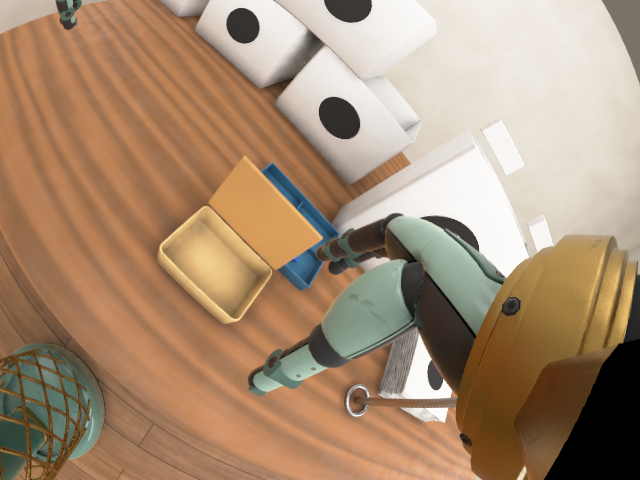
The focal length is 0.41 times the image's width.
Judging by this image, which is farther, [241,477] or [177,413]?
[241,477]

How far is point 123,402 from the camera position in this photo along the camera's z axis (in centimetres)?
63.1

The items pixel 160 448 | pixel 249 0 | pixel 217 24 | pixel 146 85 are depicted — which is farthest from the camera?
pixel 160 448

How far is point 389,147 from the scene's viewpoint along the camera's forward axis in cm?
55.3

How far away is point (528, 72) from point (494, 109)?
40.2 cm

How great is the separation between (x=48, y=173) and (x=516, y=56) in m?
2.202

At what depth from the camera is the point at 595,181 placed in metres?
1.201

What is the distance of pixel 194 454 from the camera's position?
70.2 cm

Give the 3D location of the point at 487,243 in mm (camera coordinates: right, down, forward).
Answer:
(303, 6, 403)

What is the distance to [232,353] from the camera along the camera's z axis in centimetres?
33.3

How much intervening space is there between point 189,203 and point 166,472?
106.4 cm

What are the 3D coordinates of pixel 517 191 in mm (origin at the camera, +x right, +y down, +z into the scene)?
(1589, -390, 1646)

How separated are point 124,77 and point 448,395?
1032 mm

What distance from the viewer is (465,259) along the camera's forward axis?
66 mm

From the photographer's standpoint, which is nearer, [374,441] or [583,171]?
[374,441]

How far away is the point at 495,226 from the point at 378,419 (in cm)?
44.5

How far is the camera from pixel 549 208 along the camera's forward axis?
1.566 m

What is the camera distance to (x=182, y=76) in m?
0.439

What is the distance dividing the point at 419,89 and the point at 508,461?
78.71 inches

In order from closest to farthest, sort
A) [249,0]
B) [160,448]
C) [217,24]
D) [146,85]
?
1. [146,85]
2. [249,0]
3. [217,24]
4. [160,448]

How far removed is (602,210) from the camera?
1269 millimetres

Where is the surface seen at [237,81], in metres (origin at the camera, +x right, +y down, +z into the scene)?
(-0.207, -0.397, 0.545)

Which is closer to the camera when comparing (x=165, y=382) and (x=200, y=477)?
(x=165, y=382)
